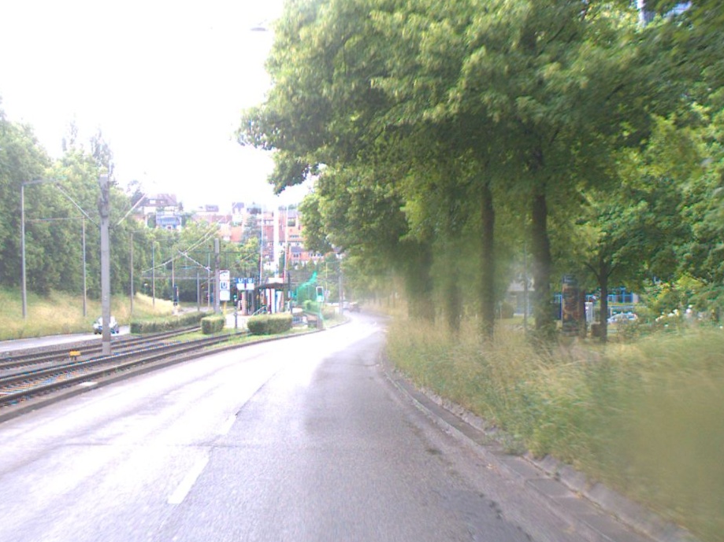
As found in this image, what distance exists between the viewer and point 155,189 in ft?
169

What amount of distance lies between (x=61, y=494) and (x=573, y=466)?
4654 millimetres

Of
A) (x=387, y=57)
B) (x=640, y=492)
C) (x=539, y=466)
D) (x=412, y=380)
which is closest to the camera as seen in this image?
(x=640, y=492)

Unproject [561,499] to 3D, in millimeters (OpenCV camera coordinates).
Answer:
(1679, 1836, 10676)

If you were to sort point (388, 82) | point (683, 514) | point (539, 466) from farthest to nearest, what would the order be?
point (388, 82) > point (539, 466) > point (683, 514)

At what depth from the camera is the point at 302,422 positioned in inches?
748

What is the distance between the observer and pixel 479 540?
915cm

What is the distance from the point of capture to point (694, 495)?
8.48m

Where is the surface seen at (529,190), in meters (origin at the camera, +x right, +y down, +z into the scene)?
(2.27, -1.04, 17.30)

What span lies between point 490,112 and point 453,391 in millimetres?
5791

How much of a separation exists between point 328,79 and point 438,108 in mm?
1803

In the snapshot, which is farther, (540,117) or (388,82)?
(388,82)

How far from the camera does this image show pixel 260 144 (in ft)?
63.4

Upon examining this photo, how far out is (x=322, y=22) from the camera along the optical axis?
58.3ft

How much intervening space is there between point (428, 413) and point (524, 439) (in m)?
7.39

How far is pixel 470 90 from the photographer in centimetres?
1654

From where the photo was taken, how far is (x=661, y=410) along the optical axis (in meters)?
11.1

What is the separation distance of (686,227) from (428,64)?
39.1 m

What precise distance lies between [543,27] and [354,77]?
9.15 ft

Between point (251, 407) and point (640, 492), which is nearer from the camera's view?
point (640, 492)

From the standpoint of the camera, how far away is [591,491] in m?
10.7

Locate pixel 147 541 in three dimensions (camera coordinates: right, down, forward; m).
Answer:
(-1.47, 1.77, 8.65)

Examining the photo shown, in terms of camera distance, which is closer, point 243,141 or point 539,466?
point 539,466
